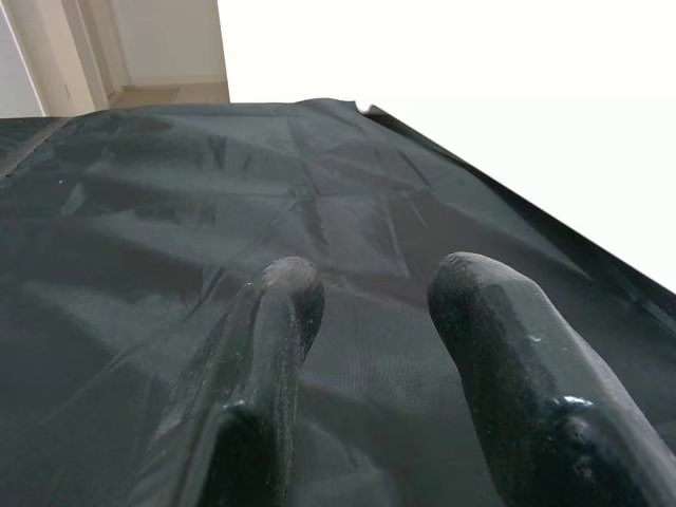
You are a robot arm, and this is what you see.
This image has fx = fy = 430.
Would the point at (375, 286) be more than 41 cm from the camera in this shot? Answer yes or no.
no
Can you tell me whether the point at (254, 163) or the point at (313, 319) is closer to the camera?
point at (313, 319)
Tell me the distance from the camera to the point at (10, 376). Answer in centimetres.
15.7
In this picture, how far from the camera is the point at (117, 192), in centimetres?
30.1
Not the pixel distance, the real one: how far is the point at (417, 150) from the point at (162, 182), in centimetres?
22.4
